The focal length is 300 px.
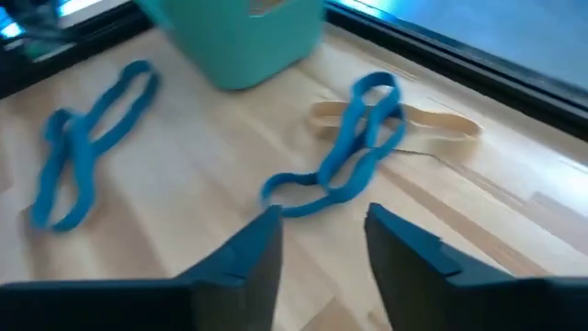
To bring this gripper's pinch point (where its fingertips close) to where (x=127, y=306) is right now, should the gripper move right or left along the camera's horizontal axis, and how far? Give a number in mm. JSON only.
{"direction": "left", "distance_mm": 31}

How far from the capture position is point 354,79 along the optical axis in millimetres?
327

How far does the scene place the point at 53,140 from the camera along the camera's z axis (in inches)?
12.34

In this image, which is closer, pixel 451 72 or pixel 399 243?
pixel 399 243

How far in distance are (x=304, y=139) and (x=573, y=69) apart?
0.941 ft

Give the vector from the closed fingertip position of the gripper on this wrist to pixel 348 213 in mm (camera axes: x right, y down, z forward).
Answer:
(28, 20, 125)

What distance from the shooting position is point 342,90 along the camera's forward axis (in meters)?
0.32

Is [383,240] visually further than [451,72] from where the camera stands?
No

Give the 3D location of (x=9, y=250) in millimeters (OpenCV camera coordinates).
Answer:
(-247, 72, 252)

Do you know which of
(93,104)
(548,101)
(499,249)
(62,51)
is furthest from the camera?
(62,51)

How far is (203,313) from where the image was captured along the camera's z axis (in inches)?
1.52

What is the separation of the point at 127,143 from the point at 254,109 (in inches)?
5.47

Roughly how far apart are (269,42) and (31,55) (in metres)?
0.35

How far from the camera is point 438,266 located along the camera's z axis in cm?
6.2

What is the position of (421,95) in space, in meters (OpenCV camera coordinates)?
(0.123, -0.071, 0.301)

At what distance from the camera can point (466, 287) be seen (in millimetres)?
54

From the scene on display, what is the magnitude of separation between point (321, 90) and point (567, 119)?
0.22 meters

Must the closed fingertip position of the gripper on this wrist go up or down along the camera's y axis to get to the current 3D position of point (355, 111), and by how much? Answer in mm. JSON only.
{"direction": "up", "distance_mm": 66}

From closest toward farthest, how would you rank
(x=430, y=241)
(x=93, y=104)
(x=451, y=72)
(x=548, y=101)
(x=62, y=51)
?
1. (x=430, y=241)
2. (x=548, y=101)
3. (x=451, y=72)
4. (x=93, y=104)
5. (x=62, y=51)

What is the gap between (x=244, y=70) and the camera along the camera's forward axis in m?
0.31

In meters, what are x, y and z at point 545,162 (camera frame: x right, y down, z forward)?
(0.199, -0.002, 0.240)

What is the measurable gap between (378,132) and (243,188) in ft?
0.43

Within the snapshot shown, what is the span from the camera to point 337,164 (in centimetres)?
24.2

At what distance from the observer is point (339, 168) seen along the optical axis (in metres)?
0.25

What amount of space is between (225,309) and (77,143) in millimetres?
320

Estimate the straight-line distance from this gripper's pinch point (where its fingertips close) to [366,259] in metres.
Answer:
0.12
